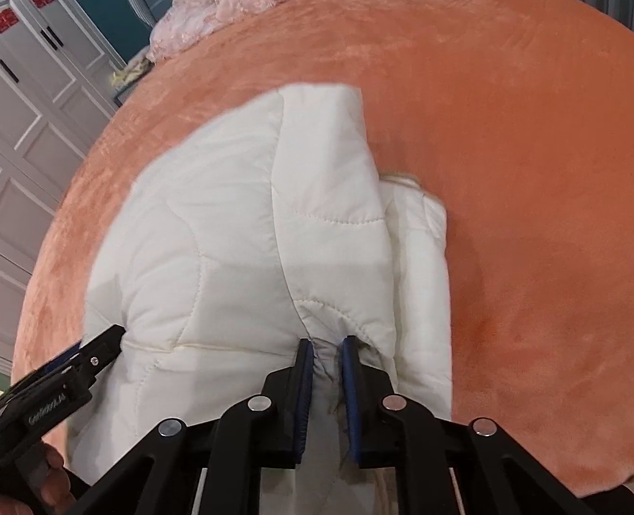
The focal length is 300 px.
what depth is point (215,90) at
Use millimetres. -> About 469 millimetres
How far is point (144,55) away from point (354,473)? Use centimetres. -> About 204.0 centimetres
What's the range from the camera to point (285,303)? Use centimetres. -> About 12.5 centimetres
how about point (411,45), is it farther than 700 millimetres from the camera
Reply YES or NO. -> NO
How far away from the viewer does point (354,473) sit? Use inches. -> About 3.6 inches
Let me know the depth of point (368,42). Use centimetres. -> About 36.5 centimetres
